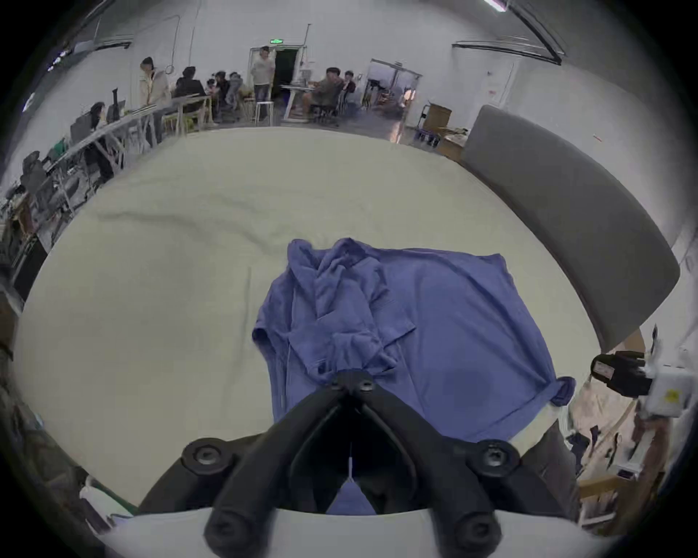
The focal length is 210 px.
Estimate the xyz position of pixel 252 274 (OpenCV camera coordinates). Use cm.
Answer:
(-14.4, -0.7, 28.8)

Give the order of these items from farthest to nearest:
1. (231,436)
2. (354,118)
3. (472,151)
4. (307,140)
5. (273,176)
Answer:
(354,118), (472,151), (307,140), (273,176), (231,436)

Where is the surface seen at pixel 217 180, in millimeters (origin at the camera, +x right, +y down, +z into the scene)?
(-359, -272, 449)

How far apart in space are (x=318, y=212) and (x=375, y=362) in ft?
1.099

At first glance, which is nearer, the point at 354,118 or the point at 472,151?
the point at 472,151

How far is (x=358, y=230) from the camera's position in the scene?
40.6cm

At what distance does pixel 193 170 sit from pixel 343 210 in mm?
524

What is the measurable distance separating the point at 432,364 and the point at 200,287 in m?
0.347

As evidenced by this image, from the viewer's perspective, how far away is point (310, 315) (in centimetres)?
26.8

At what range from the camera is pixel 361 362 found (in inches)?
7.10

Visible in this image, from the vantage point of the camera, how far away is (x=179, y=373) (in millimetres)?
176

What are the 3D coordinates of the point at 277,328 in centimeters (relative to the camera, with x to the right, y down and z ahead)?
(-9.1, 6.2, 24.7)

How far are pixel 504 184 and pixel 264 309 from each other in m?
1.289

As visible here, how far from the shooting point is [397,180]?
0.648 m

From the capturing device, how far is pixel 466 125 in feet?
17.603

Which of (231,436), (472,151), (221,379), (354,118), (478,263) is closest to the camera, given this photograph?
(231,436)

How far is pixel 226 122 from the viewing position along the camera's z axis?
289.8 centimetres

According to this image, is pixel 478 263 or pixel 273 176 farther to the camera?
pixel 273 176

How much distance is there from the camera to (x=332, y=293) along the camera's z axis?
284 mm

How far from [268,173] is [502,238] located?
774 millimetres

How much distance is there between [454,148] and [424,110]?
203.2cm

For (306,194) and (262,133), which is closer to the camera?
(306,194)

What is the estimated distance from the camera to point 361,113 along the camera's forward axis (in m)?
4.446
